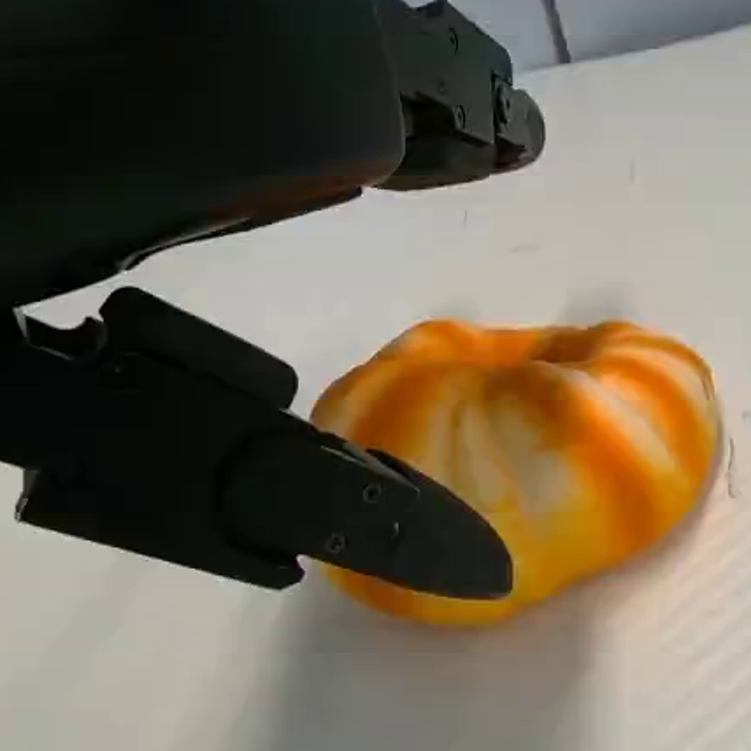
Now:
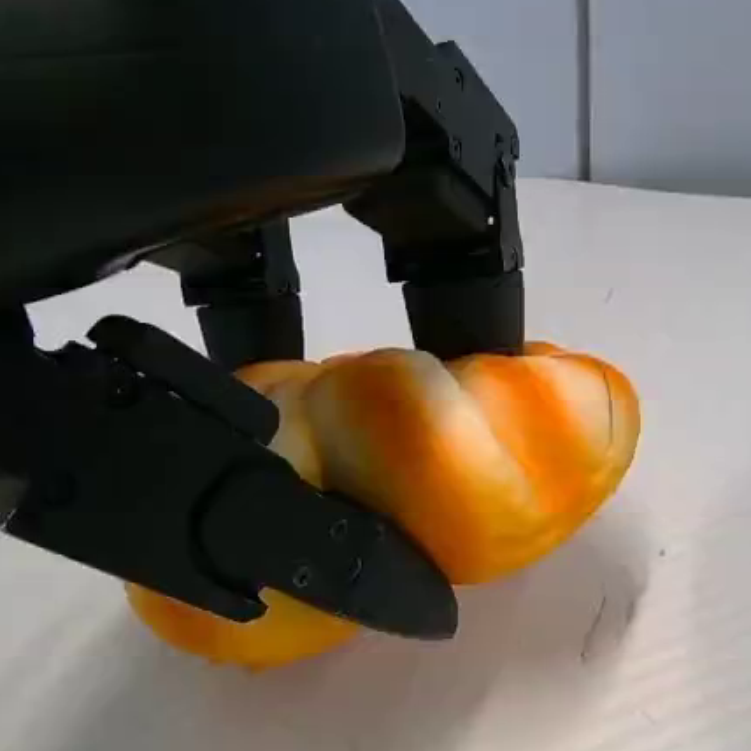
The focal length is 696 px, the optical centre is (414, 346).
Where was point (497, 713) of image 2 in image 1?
[675, 562]
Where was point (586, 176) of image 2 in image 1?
[566, 55]
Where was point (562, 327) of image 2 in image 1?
[599, 212]
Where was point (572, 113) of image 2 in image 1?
out of view
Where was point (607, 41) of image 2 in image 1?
out of view
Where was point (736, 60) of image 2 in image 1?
out of view
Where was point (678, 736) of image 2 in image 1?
out of view
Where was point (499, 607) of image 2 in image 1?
hidden
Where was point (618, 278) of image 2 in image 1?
[634, 148]
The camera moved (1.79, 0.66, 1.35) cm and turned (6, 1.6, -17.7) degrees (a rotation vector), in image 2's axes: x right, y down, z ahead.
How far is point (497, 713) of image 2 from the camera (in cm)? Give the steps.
Same point in image 1: (675, 562)
Lens distortion: small
Corrected for the turn = (675, 562) rotated by (-6, -1.6, 17.7) degrees = (573, 712)
Disparity in x = 573 - 497 = 76 px
Pixels from centre = 573 - 414 = 159 px
Depth = (focal length · move right - pixels from centre · move ahead) / disparity = (696 · 1.79 - 159 · 1.35) / 76 = (1245.84 - 214.65) / 76 = 1031.19 / 76 = 13.6 cm
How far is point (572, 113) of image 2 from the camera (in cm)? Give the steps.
Same point in image 1: out of view, so can't triangulate
Estimated depth ≈ 41.0 cm
